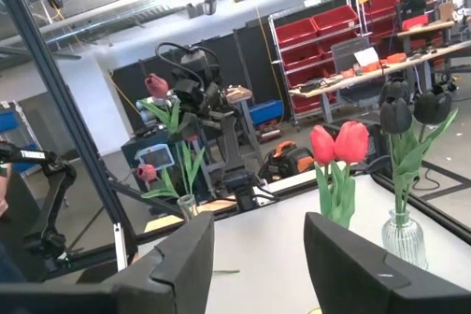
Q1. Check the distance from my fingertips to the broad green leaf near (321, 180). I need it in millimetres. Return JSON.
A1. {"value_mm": 270}

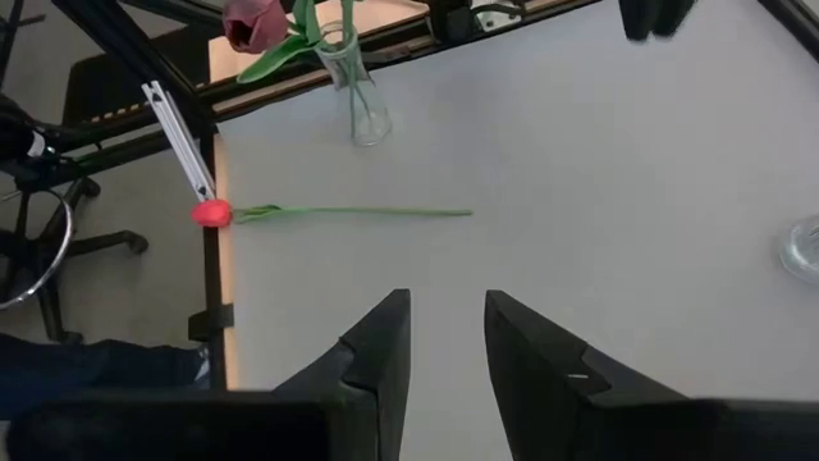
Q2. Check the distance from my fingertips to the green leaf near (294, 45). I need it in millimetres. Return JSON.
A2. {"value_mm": 271}

